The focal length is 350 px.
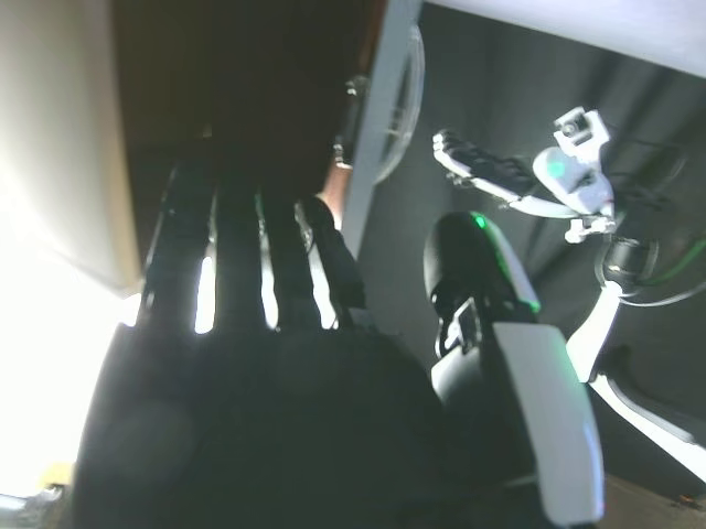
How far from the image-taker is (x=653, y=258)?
49.7 cm

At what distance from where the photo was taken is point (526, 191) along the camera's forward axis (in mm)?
440

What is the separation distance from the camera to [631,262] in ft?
1.674

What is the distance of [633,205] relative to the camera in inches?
19.18

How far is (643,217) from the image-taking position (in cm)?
48.7
